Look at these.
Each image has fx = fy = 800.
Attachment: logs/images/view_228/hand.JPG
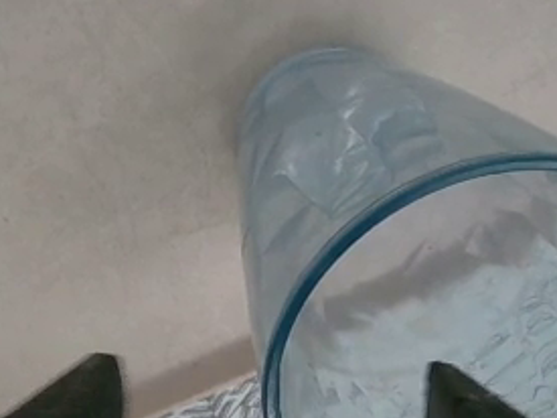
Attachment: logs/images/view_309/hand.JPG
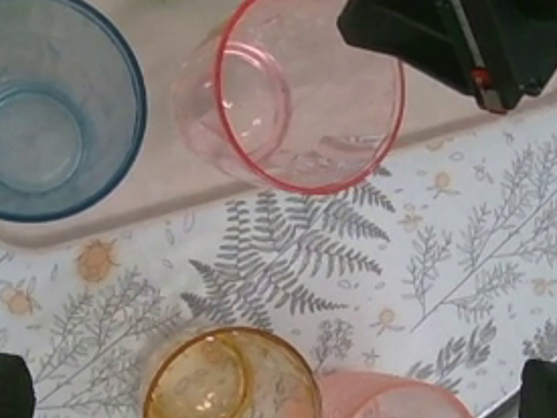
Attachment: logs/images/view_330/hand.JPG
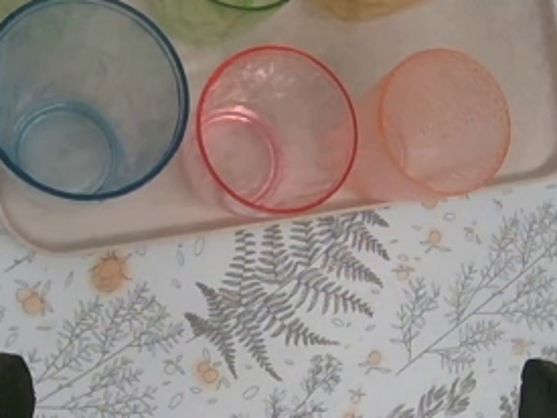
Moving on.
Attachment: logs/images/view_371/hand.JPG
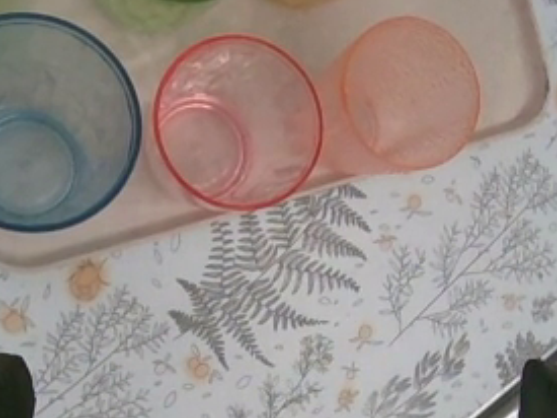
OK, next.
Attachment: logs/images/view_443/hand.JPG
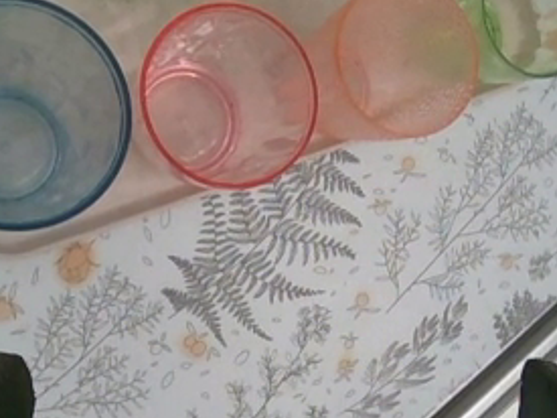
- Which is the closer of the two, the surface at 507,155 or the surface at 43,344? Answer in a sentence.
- When the surface at 507,155 and the surface at 43,344 are compared by distance to the camera, the closer is the surface at 43,344.
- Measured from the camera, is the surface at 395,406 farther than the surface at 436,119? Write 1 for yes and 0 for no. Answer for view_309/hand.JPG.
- 0
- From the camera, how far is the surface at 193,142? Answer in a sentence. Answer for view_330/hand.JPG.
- The surface at 193,142 has a depth from the camera of 46 centimeters.
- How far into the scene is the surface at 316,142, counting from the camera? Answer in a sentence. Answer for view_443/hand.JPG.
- The depth of the surface at 316,142 is 47 centimeters.
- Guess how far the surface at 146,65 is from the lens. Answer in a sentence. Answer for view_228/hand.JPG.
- The scene depth at the surface at 146,65 is 25 centimeters.
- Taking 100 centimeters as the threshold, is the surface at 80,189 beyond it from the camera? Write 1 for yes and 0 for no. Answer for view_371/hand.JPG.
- 0
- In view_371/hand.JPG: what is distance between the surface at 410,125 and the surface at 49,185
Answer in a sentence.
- Measured point to point, the surface at 410,125 and the surface at 49,185 are 20 centimeters apart.
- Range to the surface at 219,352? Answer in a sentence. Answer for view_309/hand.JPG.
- The surface at 219,352 has a depth from the camera of 44 centimeters.
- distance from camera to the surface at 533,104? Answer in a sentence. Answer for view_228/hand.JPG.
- By my estimate, the surface at 533,104 is 28 centimeters from the camera.
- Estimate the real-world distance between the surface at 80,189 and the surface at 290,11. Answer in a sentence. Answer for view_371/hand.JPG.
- The estimated distance from the surface at 290,11 to the surface at 80,189 is 17 centimeters.
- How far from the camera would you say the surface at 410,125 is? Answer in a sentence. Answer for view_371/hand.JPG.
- The surface at 410,125 is at a depth of 44 centimeters.
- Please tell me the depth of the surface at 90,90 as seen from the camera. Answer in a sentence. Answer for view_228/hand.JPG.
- Looking through the camera, the surface at 90,90 is about 25 centimeters away.
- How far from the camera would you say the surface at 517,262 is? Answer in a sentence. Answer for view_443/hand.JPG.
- By my estimate, the surface at 517,262 is 53 centimeters from the camera.
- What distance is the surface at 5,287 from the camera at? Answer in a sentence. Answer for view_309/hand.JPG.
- From the lens, the surface at 5,287 is about 41 centimeters away.
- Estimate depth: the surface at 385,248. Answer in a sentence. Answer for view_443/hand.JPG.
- The distance between the lens and the surface at 385,248 is 49 centimeters.
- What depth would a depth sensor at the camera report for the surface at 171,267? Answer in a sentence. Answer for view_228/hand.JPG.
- The camera sees the surface at 171,267 at a depth of 28 centimeters.
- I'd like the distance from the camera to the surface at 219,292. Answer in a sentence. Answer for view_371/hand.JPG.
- The surface at 219,292 appears at a camera distance of 47 centimeters.
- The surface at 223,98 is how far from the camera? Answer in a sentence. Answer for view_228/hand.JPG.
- Seen from the camera, the surface at 223,98 lies at a depth of 26 centimeters.
